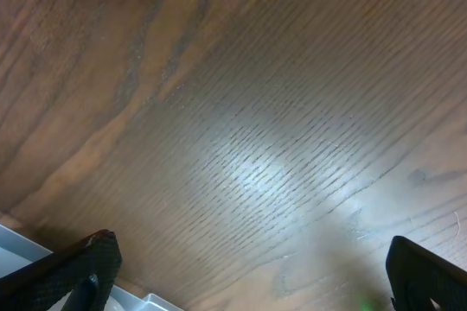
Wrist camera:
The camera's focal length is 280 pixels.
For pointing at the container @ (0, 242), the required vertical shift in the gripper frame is down.
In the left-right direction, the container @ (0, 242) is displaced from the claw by 0.206 meters left.
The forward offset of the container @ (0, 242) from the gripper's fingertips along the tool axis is 0.106 meters.
